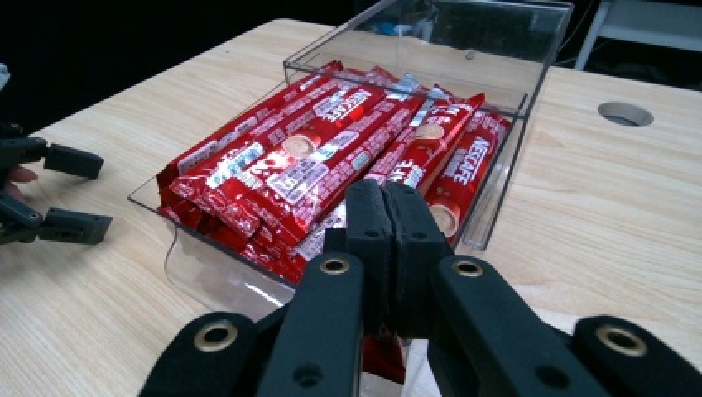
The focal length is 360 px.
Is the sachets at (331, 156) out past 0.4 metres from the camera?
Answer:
nope
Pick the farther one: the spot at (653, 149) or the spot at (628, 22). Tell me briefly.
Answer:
Farther: the spot at (628, 22)
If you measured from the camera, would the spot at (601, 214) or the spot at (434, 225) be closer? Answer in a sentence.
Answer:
The spot at (434, 225) is closest.
